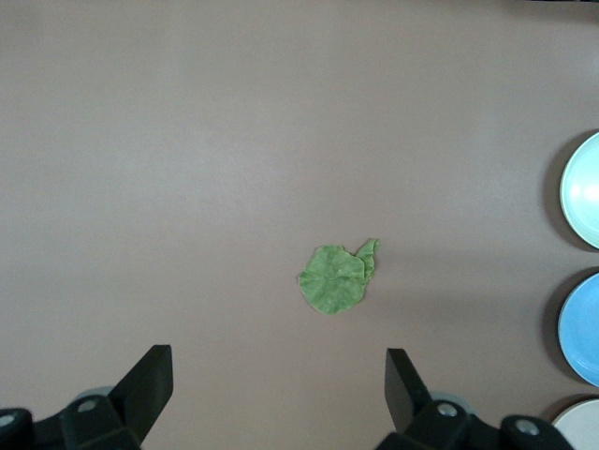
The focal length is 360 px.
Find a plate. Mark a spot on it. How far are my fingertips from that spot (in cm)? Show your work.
Where the fingertips would meet: pixel (279, 366), depth ≈ 16.4 cm
Plate: pixel (578, 316), depth ≈ 57.2 cm
Forward = object depth − fingertip depth = 57.2 − 16.4 = 40.8 cm
Right of the fingertips ≈ 45.0 cm
Down from the fingertips ≈ 7.7 cm
Distance = √(forward² + right² + down²) = √(40.8² + 45.0² + 7.7²) = 61.2 cm
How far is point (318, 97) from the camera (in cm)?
58.5
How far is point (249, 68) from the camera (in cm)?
58.7
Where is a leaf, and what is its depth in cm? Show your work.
Pixel: (333, 281)
Edge pixels: (316, 308), (351, 255)
Span in pixels = √((351 − 316)² + (308 − 255)²) = 64 px
Real span ≈ 10.5 cm
Depth = focal length × real span / span in pixels = 360 × 10.5 / 64 = 59.1 cm
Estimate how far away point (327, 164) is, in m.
0.59
